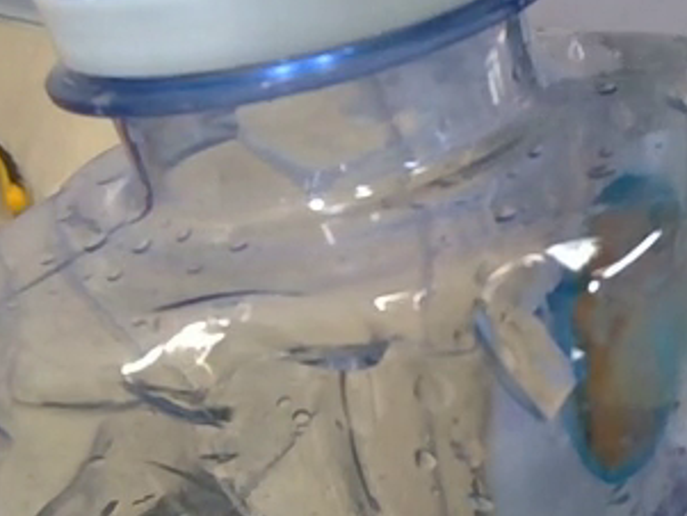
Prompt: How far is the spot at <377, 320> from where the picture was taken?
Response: around 6.7 cm

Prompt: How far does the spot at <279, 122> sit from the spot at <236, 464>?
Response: around 2.4 cm

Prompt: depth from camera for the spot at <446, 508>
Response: around 7.2 cm

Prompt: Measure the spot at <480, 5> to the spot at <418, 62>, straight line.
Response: around 0.7 cm

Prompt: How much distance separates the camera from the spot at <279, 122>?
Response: around 7.2 cm

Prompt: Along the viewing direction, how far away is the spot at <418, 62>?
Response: around 7.2 cm

